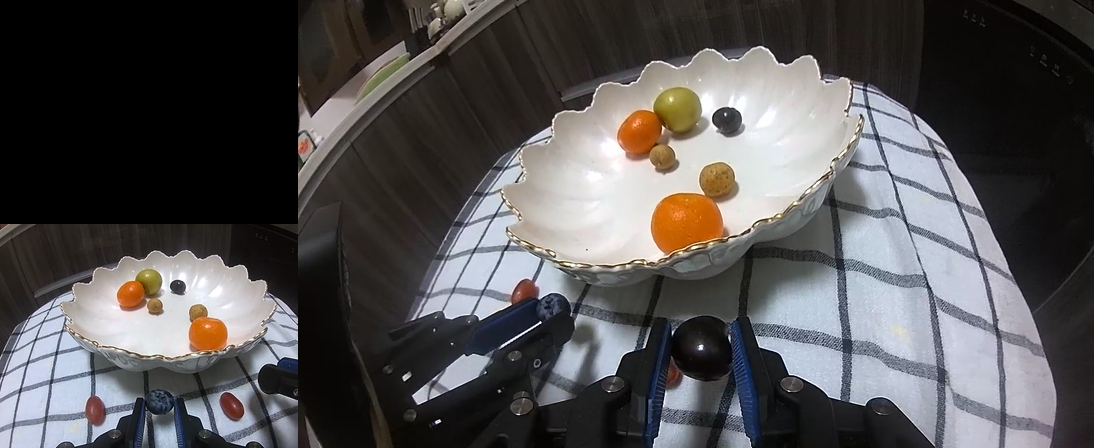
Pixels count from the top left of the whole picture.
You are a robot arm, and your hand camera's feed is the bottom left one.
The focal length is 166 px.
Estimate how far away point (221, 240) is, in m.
0.610
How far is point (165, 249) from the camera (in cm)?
61.9
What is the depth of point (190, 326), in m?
0.176
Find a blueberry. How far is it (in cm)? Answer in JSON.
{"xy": [160, 405], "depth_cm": 11.7}
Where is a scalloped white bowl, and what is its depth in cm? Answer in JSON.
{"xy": [134, 355], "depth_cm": 11.5}
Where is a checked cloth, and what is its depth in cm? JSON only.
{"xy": [40, 382], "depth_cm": 18.1}
